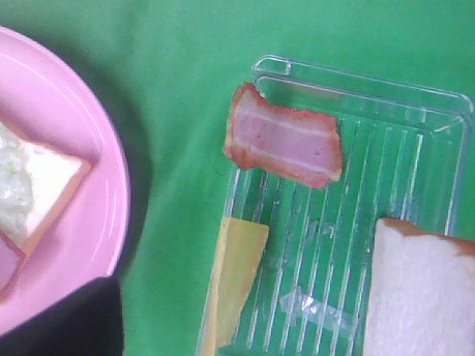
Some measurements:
> Of the gripper's right or left sides in the wrist camera view, which one has the cheese slice @ x=241, y=241?
Left
> Using column numbers that increase to the right, is the column of the bacon strip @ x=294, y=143 the bigger number compared with the white bread slice @ x=31, y=179?
Yes
> Would a sideways shift to the camera's left take the gripper away from or toward the cheese slice @ x=241, y=241?
Toward
> Which way should the plate @ x=31, y=88 slide to get closer to the centre of the photo, right or left?
Right
> If this photo were cut into a left photo and a right photo, which one, right or left, would the plate @ x=31, y=88 mostly be missing from?
Right
